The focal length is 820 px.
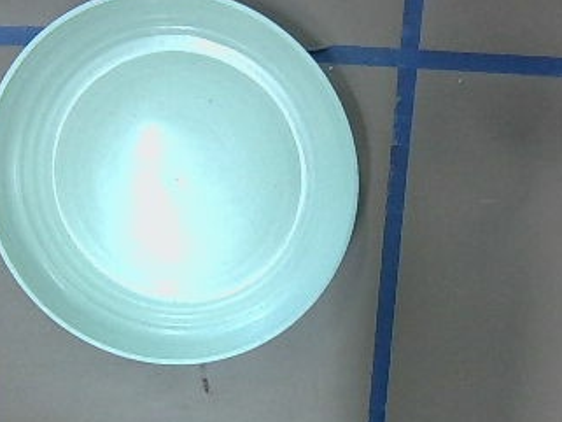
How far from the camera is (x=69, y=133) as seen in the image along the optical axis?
1.454 ft

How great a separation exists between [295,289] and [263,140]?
0.08 m

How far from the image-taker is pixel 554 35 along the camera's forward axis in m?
0.43

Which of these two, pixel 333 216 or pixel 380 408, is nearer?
pixel 333 216

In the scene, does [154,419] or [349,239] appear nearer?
[349,239]

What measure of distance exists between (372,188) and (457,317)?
9.0cm

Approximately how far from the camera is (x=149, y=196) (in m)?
0.45

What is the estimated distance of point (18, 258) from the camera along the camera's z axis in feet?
1.45

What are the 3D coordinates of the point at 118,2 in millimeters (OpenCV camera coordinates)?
(-80, -103, 414)

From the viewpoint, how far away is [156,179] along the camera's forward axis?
448 millimetres

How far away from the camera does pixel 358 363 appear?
470 millimetres

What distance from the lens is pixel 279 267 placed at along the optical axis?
45.0 cm

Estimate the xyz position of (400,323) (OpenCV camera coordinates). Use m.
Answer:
(0.068, 0.064, 0.464)

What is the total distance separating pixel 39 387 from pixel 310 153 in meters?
0.21

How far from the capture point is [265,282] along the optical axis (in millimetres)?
452

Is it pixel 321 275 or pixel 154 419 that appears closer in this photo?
pixel 321 275

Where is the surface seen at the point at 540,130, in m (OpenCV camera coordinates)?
(0.139, -0.043, 0.439)

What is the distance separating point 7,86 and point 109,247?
9.9 cm

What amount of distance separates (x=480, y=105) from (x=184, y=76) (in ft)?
0.52

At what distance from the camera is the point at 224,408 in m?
0.48

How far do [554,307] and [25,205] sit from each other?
0.30m
